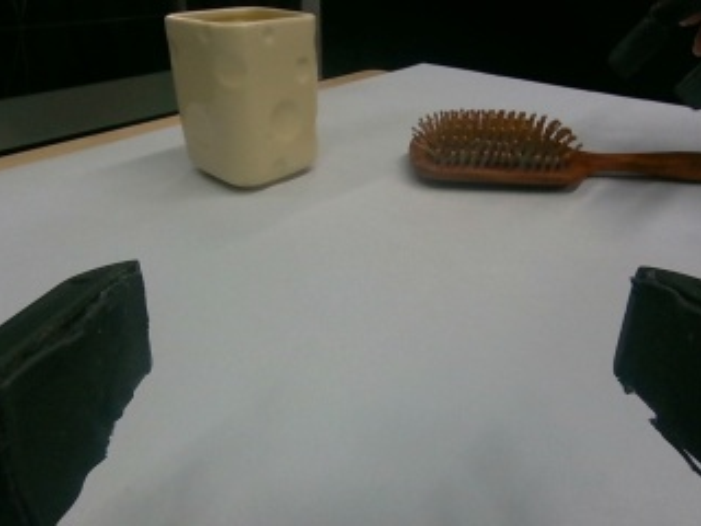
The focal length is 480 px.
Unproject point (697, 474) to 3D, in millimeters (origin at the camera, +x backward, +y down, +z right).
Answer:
(-164, 72, 118)

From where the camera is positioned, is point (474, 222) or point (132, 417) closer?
point (132, 417)

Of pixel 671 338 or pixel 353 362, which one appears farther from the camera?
pixel 353 362

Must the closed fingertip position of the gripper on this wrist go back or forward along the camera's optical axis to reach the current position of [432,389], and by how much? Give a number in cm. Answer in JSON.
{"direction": "forward", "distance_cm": 8.0}

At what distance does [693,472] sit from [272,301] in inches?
7.16

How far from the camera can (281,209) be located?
0.325 meters

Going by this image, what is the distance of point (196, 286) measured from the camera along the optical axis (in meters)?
0.250

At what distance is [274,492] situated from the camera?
0.156 metres

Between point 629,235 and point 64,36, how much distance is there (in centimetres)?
169.9

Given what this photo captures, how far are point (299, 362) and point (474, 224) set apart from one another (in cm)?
16.1

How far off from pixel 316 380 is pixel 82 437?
133 mm

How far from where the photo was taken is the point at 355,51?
1517 mm

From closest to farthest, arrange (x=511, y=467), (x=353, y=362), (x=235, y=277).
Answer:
(x=511, y=467), (x=353, y=362), (x=235, y=277)

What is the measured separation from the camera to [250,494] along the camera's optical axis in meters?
0.155

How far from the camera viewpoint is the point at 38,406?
59mm

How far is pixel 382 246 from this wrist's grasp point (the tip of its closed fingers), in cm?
17.4

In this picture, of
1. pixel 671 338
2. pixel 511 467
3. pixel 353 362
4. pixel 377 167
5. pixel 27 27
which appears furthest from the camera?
pixel 27 27

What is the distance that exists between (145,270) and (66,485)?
208 mm

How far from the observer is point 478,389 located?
19.4cm

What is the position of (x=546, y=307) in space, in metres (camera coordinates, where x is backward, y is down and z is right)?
(-0.239, 0.022, 0.097)

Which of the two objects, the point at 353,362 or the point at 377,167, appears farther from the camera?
the point at 377,167

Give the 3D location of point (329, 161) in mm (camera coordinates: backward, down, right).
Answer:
(-400, -86, -18)

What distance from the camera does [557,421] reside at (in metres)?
0.182

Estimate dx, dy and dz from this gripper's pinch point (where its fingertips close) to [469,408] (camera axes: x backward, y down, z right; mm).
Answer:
(-72, 49, 40)

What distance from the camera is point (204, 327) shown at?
223mm

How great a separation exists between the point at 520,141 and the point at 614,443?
233 mm

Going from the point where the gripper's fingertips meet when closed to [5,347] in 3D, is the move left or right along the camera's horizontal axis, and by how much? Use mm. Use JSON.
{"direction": "left", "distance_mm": 50}
